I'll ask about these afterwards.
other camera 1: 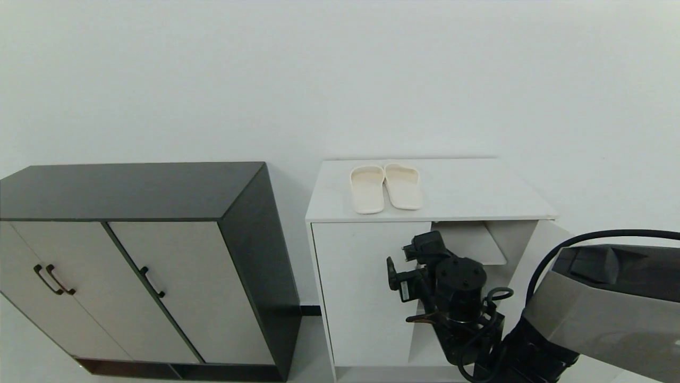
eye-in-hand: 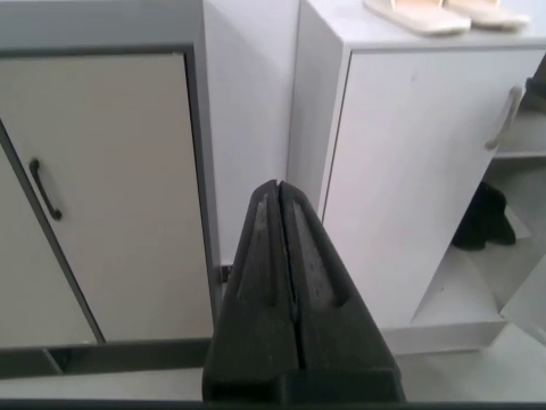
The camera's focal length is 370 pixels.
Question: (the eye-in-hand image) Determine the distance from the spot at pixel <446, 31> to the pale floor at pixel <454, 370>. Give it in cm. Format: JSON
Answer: {"answer_cm": 79.9}

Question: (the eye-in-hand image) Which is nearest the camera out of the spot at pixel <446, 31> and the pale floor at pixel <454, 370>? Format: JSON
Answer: {"answer": "spot at pixel <446, 31>"}

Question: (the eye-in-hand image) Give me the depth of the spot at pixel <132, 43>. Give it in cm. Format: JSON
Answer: {"answer_cm": 43.7}

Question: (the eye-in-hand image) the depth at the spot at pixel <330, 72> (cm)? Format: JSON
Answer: {"answer_cm": 51.9}

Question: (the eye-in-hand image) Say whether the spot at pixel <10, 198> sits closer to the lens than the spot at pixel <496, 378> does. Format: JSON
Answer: {"answer": true}

